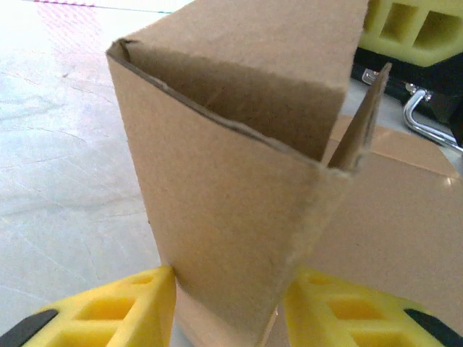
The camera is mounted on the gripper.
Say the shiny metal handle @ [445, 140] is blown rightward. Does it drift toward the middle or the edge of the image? the edge
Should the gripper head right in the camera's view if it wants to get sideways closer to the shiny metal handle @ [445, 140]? yes
